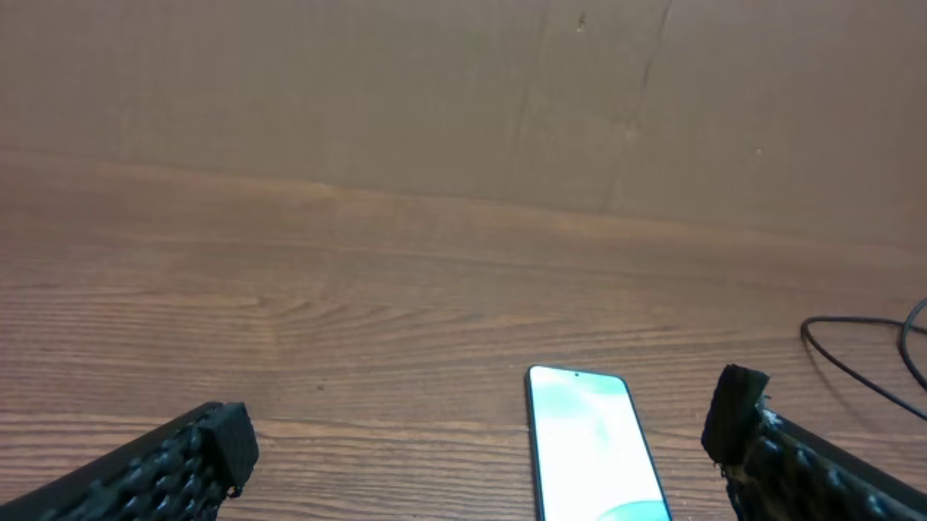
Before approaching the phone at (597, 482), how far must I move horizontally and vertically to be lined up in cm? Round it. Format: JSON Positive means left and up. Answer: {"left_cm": -8, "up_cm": -16}
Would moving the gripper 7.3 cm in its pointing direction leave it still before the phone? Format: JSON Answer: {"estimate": true}
